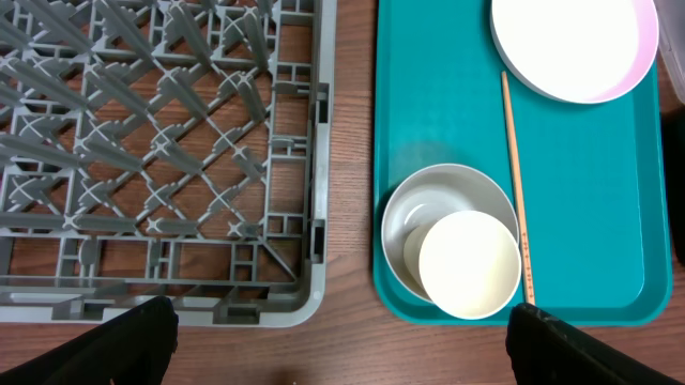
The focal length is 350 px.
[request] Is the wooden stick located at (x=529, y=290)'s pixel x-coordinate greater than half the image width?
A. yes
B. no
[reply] A
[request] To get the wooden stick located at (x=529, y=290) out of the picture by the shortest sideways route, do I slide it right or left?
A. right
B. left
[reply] A
